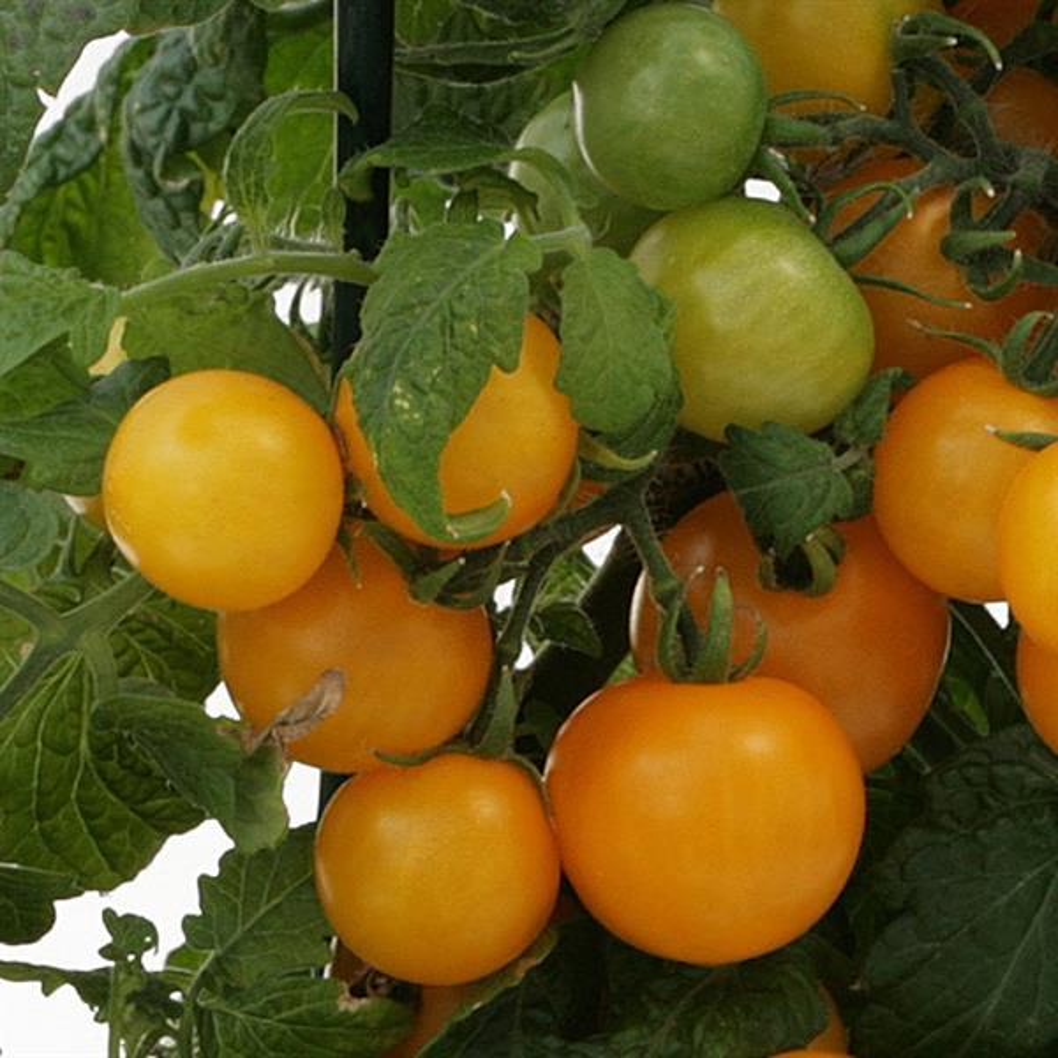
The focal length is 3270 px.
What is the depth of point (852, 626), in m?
0.452
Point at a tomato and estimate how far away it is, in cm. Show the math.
Position in the image: (826, 632)
Edge pixels: (667, 547), (935, 688)
Size in pixels = sqrt((935 - 667)**2 + (688 - 547)**2) = 303 px
Actual size ~ 4.2 cm
Depth = focal length * actual size / size in pixels = 3270 * 4.2 / 303 = 45.3 cm
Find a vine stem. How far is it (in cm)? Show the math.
Position in the image: (251, 270)
Edge pixels: (122, 295), (369, 265)
Size in pixels = sqrt((369 - 122)**2 + (295 - 265)**2) = 249 px
Actual size ~ 3.1 cm
Depth = focal length * actual size / size in pixels = 3270 * 3.1 / 249 = 40.7 cm
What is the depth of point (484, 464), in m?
0.400
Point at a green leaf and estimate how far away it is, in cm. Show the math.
Position in the image: (436, 348)
Edge pixels: (394, 496), (471, 224)
Size in pixels = sqrt((471 - 394)**2 + (496 - 224)**2) = 283 px
Actual size ~ 3.4 cm
Depth = focal length * actual size / size in pixels = 3270 * 3.4 / 283 = 39.3 cm
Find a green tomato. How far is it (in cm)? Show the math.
Position in the image: (757, 316)
Edge pixels: (683, 210), (829, 422)
Size in pixels = sqrt((829 - 683)**2 + (422 - 210)**2) = 257 px
Actual size ~ 3.3 cm
Depth = focal length * actual size / size in pixels = 3270 * 3.3 / 257 = 42.0 cm
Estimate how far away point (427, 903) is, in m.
0.434
